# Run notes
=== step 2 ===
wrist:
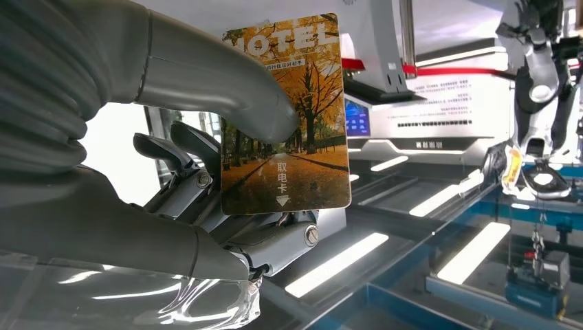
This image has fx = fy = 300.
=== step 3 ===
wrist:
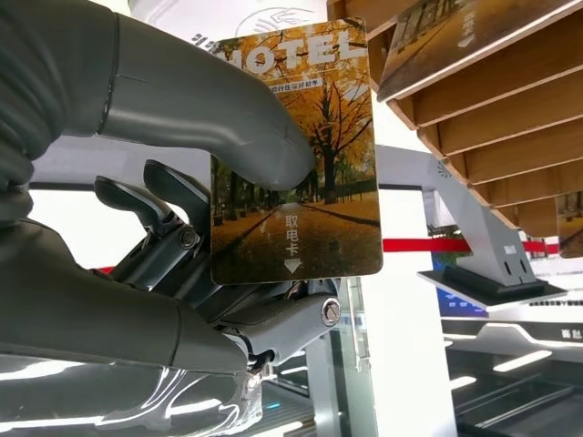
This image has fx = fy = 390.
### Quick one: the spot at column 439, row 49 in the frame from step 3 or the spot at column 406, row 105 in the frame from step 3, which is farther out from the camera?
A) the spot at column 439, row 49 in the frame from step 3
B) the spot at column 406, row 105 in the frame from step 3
B

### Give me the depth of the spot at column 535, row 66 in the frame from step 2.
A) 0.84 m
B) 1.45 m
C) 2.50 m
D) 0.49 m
B

